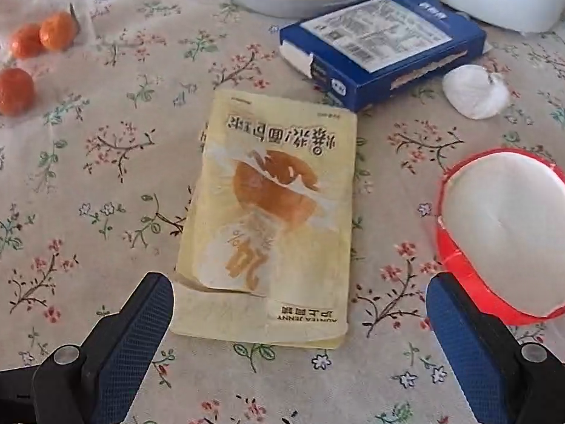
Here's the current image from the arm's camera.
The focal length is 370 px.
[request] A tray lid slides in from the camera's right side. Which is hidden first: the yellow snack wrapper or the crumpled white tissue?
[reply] The crumpled white tissue
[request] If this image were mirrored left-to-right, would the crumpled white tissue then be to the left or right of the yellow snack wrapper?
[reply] Left
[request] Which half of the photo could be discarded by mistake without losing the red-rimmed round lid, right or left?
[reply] Left
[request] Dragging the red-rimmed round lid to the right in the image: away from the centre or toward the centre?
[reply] Away from the centre
